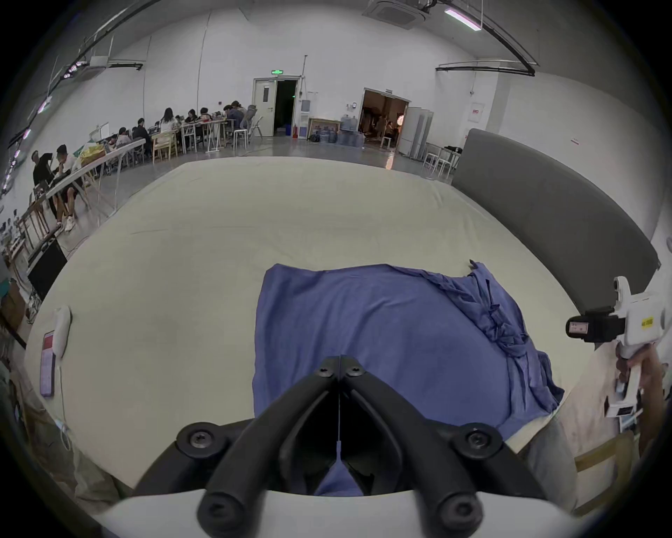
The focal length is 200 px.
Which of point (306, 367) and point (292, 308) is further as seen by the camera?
point (292, 308)

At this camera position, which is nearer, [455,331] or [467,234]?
[455,331]

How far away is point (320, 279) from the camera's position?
36.7 cm

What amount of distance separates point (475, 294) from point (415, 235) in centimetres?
25.0

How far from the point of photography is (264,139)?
16.547ft

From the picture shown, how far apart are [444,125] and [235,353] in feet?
28.813

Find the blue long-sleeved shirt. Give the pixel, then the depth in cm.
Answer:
(378,334), 29.3 cm

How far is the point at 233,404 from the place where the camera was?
7.43 inches

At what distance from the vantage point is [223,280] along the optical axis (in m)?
0.330

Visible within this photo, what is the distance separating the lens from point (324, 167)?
38.92 inches

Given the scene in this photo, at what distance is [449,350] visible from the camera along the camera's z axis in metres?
0.281

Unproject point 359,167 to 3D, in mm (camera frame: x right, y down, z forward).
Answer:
(142, -616, 1099)

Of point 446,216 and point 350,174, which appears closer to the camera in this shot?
point 446,216

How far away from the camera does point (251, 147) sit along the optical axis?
388.1cm

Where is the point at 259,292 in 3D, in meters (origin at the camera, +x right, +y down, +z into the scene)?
(-0.132, 0.040, 0.324)

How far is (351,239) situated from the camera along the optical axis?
1.593ft

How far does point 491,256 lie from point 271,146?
16.633 feet

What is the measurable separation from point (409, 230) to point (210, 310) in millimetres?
551
